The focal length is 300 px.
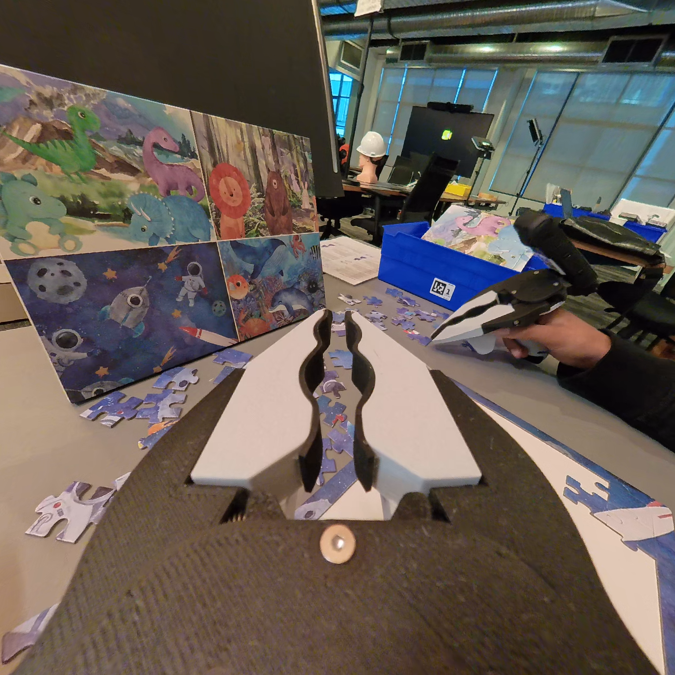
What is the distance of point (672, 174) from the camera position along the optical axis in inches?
181.72

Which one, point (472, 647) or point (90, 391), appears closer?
point (472, 647)

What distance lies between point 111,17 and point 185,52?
5.7 centimetres

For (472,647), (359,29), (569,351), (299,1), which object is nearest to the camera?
(472,647)

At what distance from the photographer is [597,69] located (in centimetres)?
448.7

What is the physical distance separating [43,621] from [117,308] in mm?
194

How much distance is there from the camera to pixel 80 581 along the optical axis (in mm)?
49

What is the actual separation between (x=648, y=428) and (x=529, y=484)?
428mm

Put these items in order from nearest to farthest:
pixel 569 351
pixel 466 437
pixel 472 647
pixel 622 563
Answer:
pixel 472 647 → pixel 466 437 → pixel 622 563 → pixel 569 351

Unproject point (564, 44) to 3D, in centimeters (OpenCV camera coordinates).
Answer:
(327.4, -419.7, 427.6)

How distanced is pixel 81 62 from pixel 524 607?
15.22 inches

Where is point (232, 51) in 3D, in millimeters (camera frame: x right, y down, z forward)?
(-111, -303, 324)

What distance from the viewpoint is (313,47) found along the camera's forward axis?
410 mm

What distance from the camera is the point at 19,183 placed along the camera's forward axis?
197 mm

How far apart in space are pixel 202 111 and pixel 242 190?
8.2 cm

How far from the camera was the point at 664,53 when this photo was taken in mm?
3841

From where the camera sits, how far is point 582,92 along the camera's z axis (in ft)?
16.046

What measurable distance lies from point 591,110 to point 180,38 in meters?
7.246

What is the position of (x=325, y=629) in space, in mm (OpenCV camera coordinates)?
(-2, 41, 41)

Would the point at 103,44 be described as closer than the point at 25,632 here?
No

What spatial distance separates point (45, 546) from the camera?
15.9 cm

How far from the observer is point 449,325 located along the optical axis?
0.384 metres

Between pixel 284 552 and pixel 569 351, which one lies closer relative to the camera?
pixel 284 552
